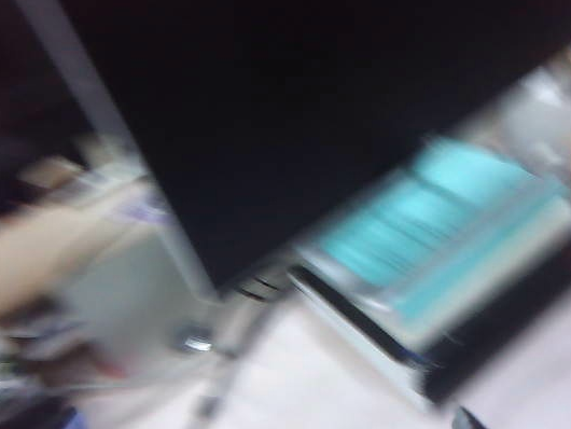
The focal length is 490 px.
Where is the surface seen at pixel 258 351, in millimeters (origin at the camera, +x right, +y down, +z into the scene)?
(-32, 162, 574)

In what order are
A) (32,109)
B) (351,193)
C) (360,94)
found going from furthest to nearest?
(32,109)
(351,193)
(360,94)

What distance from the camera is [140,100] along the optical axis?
308mm

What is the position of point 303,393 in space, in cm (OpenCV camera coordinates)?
(1.9, 18.9, 51.1)

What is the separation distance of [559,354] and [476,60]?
0.295 meters

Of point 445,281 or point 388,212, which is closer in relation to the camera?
point 445,281

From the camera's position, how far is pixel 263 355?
1.867 ft

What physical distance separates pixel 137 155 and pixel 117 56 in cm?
6.0

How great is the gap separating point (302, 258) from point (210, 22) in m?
0.287

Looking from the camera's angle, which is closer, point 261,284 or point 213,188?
point 213,188

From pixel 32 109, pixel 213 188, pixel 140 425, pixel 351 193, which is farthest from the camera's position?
pixel 32 109

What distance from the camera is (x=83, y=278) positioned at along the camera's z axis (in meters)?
0.517

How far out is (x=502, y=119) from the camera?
0.734 metres

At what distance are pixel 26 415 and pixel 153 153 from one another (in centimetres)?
38.2

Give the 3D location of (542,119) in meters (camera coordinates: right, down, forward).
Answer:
(0.343, -0.127, 0.642)

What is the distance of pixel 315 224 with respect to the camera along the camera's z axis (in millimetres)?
421

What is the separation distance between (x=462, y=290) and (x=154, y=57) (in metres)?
0.346

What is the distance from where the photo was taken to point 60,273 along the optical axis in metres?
0.566

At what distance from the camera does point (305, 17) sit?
34.7cm

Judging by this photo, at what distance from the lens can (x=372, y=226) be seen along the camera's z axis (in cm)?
54.0

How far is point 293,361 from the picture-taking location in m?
0.549

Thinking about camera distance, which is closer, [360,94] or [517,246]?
[360,94]
